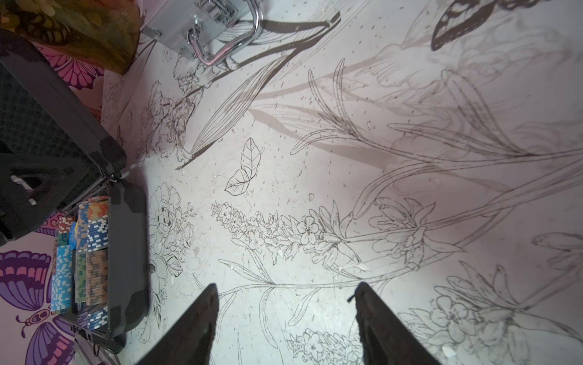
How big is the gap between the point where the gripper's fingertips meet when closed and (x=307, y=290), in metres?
0.086

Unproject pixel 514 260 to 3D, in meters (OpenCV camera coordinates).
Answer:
(0.118, 0.039, 0.106)

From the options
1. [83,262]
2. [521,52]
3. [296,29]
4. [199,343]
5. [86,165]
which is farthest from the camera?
[83,262]

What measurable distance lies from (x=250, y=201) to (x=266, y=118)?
81 millimetres

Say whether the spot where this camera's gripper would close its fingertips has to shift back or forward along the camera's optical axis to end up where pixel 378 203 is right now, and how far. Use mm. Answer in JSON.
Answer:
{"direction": "forward", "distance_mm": 49}

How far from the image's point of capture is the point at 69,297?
1.308 feet

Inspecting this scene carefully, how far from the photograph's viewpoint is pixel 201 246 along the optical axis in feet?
0.844

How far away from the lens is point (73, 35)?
37.5cm

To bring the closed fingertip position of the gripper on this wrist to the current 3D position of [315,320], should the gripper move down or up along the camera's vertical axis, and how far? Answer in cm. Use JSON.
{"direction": "down", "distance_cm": 5.6}

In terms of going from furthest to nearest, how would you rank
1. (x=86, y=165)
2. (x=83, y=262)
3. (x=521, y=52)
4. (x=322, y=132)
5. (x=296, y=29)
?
(x=83, y=262) > (x=86, y=165) > (x=296, y=29) > (x=322, y=132) > (x=521, y=52)

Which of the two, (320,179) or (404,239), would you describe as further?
(320,179)

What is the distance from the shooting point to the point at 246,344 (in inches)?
8.06

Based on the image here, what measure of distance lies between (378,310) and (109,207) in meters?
0.381

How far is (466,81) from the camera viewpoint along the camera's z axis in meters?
0.121

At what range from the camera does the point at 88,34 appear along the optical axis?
1.284ft

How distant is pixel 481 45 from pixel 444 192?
8.2 centimetres

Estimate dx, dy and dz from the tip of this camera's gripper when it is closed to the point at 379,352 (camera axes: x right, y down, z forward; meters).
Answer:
(0.035, 0.011, -0.016)

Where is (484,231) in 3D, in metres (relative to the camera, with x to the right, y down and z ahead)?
(0.110, 0.027, 0.113)

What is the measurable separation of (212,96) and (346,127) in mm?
188

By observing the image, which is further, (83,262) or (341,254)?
(83,262)

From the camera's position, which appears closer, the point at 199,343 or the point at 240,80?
the point at 199,343

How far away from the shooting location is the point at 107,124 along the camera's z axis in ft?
1.662

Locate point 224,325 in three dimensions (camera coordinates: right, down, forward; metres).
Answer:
(-0.068, 0.150, 0.225)

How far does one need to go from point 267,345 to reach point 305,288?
0.070 metres

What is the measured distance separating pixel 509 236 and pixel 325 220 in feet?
0.341

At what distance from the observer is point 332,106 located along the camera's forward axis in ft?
0.555

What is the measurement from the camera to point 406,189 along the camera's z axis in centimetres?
13.5
